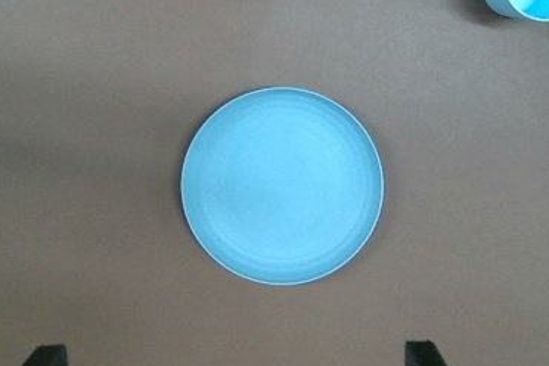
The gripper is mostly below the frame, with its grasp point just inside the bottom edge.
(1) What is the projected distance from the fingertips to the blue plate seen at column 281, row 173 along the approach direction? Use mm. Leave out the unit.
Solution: 423
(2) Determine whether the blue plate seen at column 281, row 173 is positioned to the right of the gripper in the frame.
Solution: Yes.
